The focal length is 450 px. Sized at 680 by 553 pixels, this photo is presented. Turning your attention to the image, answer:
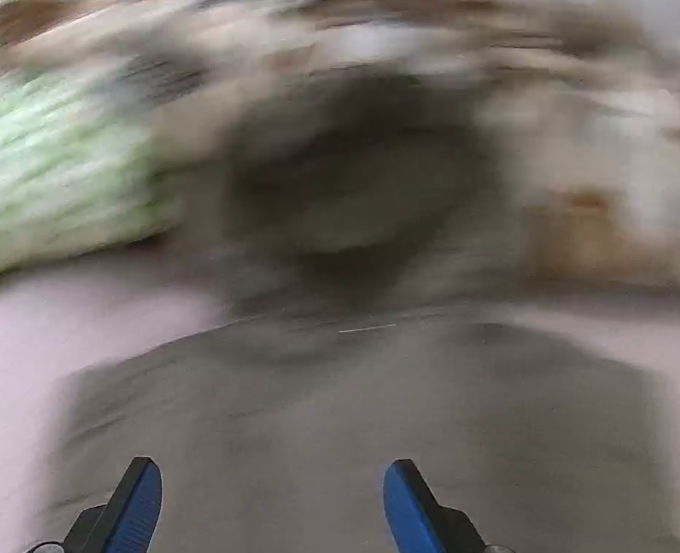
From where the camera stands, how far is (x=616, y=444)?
0.225 m

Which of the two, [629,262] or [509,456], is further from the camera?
[629,262]

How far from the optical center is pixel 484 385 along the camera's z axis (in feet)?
1.041

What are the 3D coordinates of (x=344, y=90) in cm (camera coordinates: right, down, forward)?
(0.7, -14.4, 32.7)

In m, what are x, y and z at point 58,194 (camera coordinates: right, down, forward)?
(-0.270, -0.091, 0.375)

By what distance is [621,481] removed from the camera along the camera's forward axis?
0.673 feet

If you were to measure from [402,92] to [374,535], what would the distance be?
321 mm

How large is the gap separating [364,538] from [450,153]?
300 mm

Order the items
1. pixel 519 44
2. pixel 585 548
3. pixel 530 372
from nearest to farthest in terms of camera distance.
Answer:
1. pixel 585 548
2. pixel 530 372
3. pixel 519 44

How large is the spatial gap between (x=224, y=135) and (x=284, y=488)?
0.259 meters

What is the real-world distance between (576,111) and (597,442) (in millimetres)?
373

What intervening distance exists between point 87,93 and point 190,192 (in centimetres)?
19.0

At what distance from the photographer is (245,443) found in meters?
0.304

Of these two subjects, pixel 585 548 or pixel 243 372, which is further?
pixel 243 372

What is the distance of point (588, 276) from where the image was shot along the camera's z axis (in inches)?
17.56

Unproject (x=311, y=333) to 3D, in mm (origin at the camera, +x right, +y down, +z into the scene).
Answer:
(-24, 48, 381)

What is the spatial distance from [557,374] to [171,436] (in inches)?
11.22

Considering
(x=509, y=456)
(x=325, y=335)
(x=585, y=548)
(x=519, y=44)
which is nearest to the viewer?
(x=585, y=548)

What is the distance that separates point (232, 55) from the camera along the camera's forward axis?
1.441 feet

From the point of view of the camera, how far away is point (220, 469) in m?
0.285

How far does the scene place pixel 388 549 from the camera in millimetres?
245

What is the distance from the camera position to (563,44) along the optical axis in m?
0.503

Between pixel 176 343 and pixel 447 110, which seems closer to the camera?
pixel 447 110
